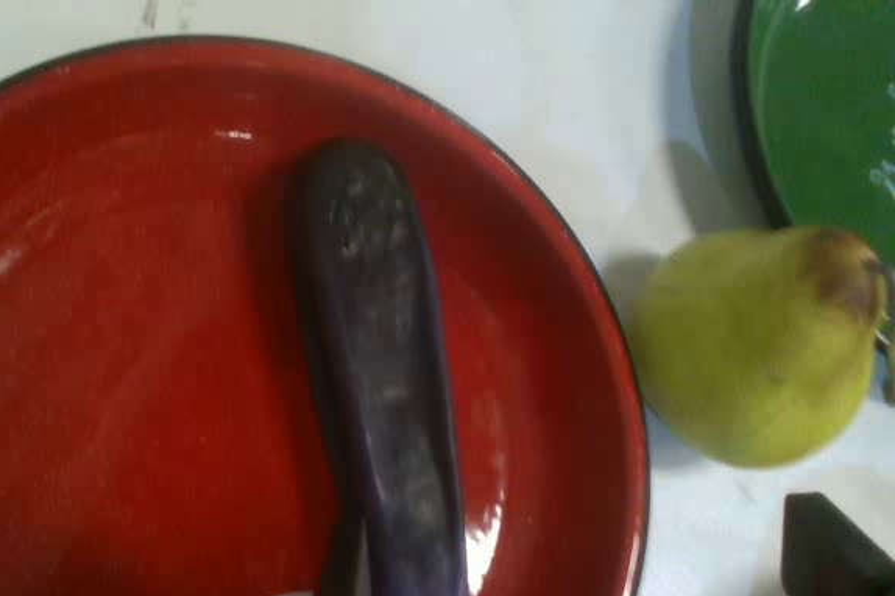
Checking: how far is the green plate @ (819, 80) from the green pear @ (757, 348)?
That's roughly 17.3 centimetres.
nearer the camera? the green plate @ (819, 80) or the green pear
The green pear sits closer.
